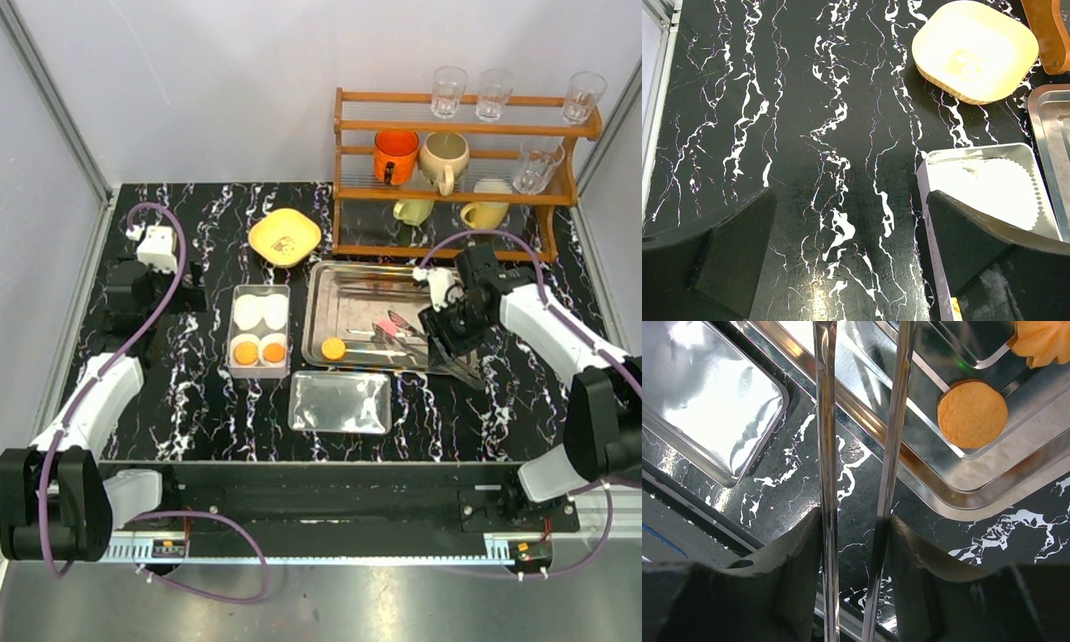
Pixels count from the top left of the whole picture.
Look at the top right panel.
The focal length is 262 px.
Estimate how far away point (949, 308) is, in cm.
23.7
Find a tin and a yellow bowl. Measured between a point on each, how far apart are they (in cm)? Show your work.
Tin: pixel (929, 174), depth ≈ 26.4 cm
Yellow bowl: pixel (976, 49), depth ≈ 36.9 cm
Difference in the image plane ≈ 19.9 cm
Depth difference = 36.9 − 26.4 = 10.5 cm
Straight-line distance = √(difference in the image plane² + depth difference²) = √(19.9² + 10.5²) = 22.5 cm
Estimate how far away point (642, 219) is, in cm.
30.7
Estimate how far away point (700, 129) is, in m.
0.345
